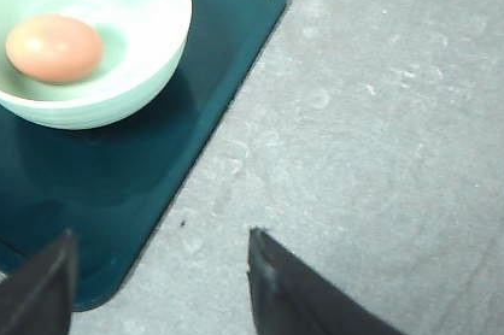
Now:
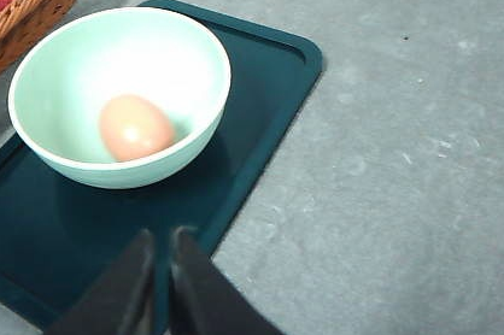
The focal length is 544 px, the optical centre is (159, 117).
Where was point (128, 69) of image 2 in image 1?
[86, 6]
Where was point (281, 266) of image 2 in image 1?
[246, 200]
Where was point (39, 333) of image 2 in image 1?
[1, 277]
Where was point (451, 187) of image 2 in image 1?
[413, 116]
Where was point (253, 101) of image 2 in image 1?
[217, 38]
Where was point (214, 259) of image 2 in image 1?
[178, 196]
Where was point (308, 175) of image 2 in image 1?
[272, 110]
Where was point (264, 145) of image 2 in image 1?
[228, 81]
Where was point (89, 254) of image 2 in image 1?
[52, 197]
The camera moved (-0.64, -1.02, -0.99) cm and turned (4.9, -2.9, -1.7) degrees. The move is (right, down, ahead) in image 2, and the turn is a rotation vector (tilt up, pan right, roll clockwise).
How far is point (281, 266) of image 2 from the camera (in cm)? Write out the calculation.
Same point in image 1: (246, 200)
Lens distortion: small
With the camera's turn undone = (246, 200) rotated by (-4.9, 2.9, 1.7) degrees = (273, 252)
Disparity in y = 252 - 266 = -14 px
Pixels from centre = 252 - 117 = 135 px
Depth = (focal length * move down - pixels from centre * move ahead) / disparity = (544 * (-1.02) - 135 * (-0.99)) / (-14) = (-554.88 - (-133.65)) / (-14) = -421.23 / (-14) = 30.1 cm
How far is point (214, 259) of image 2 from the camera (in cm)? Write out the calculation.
Same point in image 1: (178, 196)
Lens distortion: small
With the camera's turn undone = (178, 196) rotated by (-4.9, 2.9, 1.7) degrees = (203, 245)
Disparity in y = 245 - 259 = -14 px
Pixels from centre = 245 - 117 = 128 px
Depth = (focal length * move down - pixels from centre * move ahead) / disparity = (544 * (-1.02) - 128 * (-0.99)) / (-14) = (-554.88 - (-126.72)) / (-14) = -428.16 / (-14) = 30.6 cm
